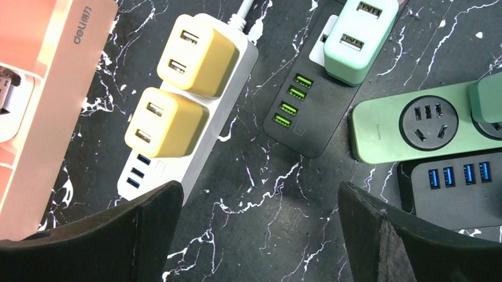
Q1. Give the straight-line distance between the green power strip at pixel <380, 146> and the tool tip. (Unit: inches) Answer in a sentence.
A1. Distance from the claw tips to the green power strip at pixel <380, 146> is estimated at 3.7 in.

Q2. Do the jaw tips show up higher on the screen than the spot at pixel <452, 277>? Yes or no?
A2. Yes.

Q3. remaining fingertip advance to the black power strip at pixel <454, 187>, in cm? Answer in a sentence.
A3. The black power strip at pixel <454, 187> lies ahead of the gripper tips, along the gripper axis, by 1.6 cm.

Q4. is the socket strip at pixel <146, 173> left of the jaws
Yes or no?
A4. yes

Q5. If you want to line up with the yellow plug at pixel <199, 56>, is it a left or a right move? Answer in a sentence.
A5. The yellow plug at pixel <199, 56> is positioned to the gripper's left.

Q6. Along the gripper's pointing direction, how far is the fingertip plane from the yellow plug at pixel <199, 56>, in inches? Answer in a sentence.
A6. Looking down the gripper's axis, the fingertips are behind the yellow plug at pixel <199, 56> by 2.4 in.

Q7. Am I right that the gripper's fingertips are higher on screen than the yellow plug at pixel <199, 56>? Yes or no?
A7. No.

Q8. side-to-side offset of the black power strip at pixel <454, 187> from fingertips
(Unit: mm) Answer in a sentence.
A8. The lateral offset of the black power strip at pixel <454, 187> from the gripper fingertips is 129 mm right.

